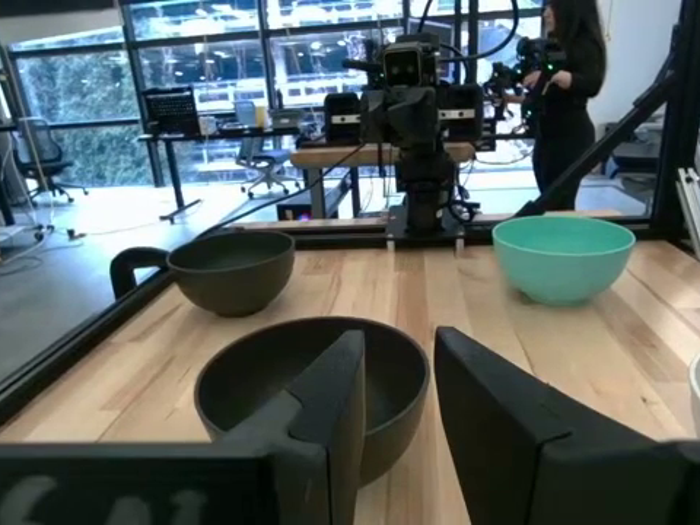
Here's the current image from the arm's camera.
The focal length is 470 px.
Guess how far the spot at pixel (677, 156) is from the lens. [metres] Round it.
around 0.7 m
Is it more than 0.2 m from the camera to the spot at pixel (226, 378)? Yes or no?
yes
From the viewpoint of this shot, is the spot at pixel (136, 47) under 10 m away? Yes or no?
yes
Work out which of the spot at pixel (420, 448) and the spot at pixel (175, 95) is closer to the camera.
the spot at pixel (420, 448)
Less than 3.1 m from the camera: is that where the spot at pixel (43, 24) is? Yes or no?
no
